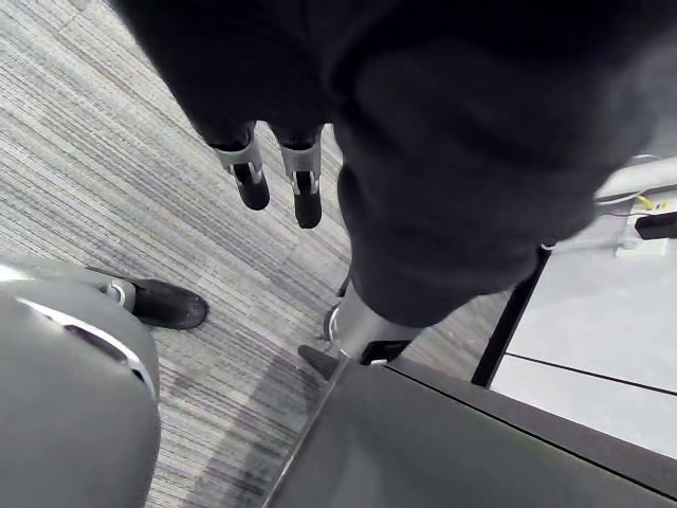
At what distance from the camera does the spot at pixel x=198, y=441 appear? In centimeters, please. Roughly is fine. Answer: 55 centimeters
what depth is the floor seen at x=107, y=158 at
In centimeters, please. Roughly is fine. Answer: 52 centimeters
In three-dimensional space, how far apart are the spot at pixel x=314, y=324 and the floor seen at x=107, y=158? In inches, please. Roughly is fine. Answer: 18 inches
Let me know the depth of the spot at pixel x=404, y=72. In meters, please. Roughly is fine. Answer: 0.05 meters
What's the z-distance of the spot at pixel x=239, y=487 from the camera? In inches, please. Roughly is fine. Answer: 23 inches
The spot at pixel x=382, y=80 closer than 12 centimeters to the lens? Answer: yes
